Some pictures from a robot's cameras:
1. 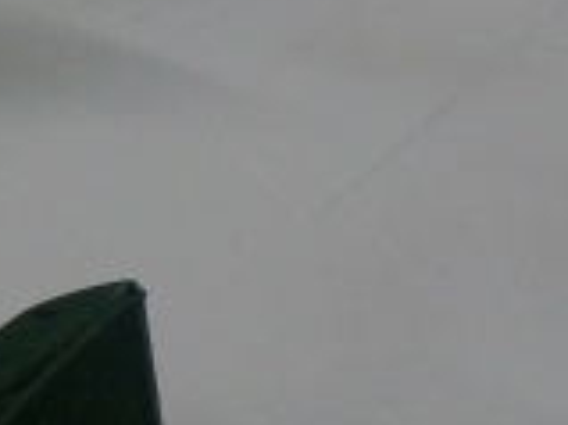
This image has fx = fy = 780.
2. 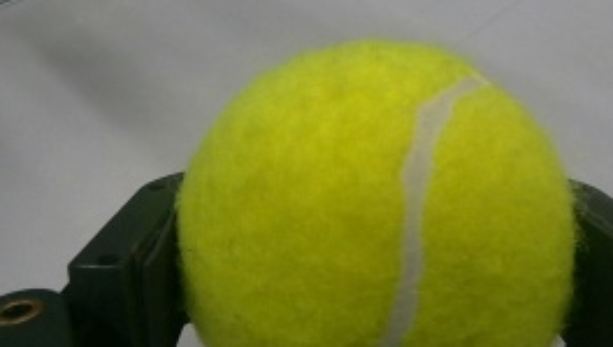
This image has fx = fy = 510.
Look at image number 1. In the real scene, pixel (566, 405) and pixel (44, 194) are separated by 6 in, point to point.
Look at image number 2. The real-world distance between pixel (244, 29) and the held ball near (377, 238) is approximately 8 in.
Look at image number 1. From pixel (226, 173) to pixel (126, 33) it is 4 in.
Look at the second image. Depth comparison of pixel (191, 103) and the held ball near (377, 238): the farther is pixel (191, 103).
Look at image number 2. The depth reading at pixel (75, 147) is 7 in.
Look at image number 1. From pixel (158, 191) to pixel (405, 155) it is 3 in.
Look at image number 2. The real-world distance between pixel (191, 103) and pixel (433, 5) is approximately 5 in.
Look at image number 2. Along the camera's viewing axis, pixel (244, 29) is 10 in out.
